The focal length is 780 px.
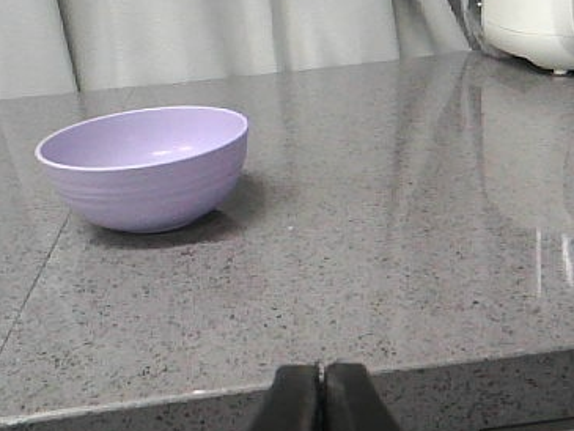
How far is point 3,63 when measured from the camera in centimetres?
91.3

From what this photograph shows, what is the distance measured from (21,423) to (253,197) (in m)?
0.25

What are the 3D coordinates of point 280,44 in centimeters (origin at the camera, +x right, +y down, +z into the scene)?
(-0.7, -20.4, 94.1)

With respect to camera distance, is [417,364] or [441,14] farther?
[441,14]

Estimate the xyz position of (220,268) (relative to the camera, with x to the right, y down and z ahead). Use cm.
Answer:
(-3.8, 3.0, 44.9)

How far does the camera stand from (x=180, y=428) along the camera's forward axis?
1.123ft

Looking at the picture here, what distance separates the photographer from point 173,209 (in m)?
0.47

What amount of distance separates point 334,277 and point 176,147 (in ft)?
0.64

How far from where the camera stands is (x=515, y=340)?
350 millimetres

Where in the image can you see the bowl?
(143, 164)

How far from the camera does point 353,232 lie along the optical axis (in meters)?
0.48

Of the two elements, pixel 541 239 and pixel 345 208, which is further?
pixel 345 208

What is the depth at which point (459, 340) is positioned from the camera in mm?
355

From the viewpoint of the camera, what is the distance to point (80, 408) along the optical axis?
33.7cm

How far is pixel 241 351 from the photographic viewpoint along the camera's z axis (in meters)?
0.36

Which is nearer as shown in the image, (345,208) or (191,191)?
(191,191)

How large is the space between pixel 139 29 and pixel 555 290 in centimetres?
66.6

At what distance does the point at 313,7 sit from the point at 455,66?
184 millimetres
